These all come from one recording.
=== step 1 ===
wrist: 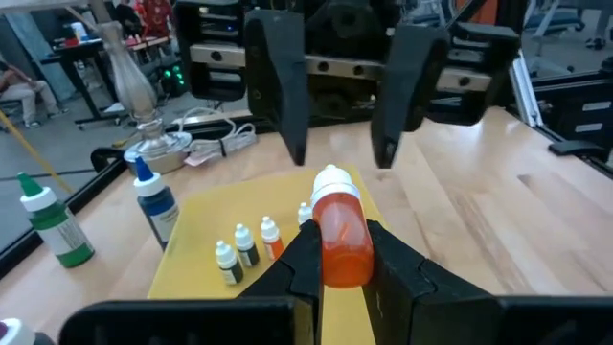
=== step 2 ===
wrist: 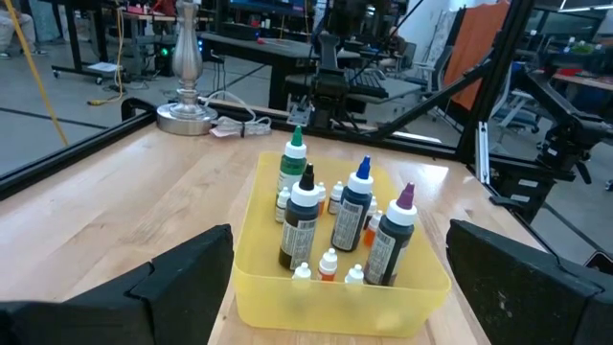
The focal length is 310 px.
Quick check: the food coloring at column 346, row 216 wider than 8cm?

No

